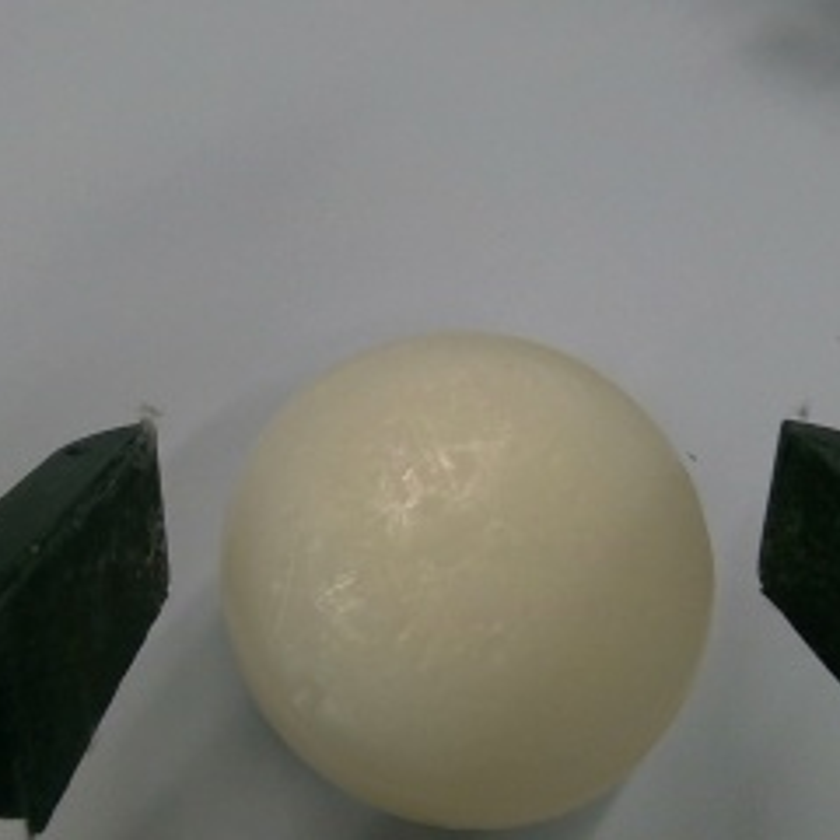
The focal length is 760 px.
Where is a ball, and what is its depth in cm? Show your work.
Location: (470, 568)
Opposite edges: (232, 501), (697, 656)
Size in the image = √((697 - 232)² + (656 - 501)²) = 490 px
Actual size ≈ 6.3 cm
Distance = focal length · actual size / size in the image = 760 · 6.3 / 490 = 9.8 cm
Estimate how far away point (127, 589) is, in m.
0.09
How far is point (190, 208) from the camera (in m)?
0.16
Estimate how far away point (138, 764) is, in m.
0.11
